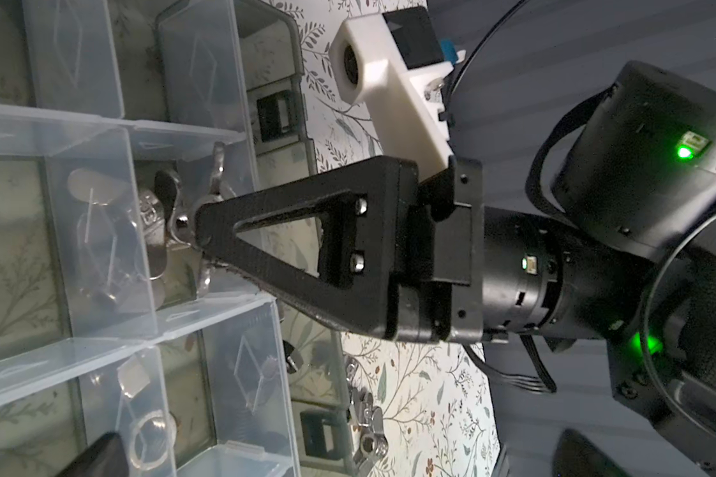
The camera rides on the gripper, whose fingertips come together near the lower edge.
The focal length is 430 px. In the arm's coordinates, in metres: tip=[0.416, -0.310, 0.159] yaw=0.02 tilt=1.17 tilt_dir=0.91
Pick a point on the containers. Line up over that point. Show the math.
Containers: pixel (97, 138)
Spot straight below the gripper: (35, 421)
Error right in the picture: about -0.018 m (measured parallel to the ground, though from here the point appears right of the landing spot)
Error up in the picture: about 0.092 m
Picture right, in the arm's axes = (cos(yaw), sin(yaw)) = (cos(0.02), sin(0.02)) = (1.000, 0.020)
Picture up, in the arm's axes = (-sin(yaw), cos(yaw)) = (-0.020, 1.000)
Move = error right * picture right + error up * picture up = -0.018 * (1.000, 0.020) + 0.092 * (-0.020, 1.000) = (-0.020, 0.092) m
Target = tip + move = (0.416, -0.310) + (-0.020, 0.092) = (0.396, -0.218) m
Length of the move = sqrt((-0.020)^2 + 0.092^2) = 0.094 m
Lined up to begin with (within 0.02 m)? 0.094 >= 0.02, so no
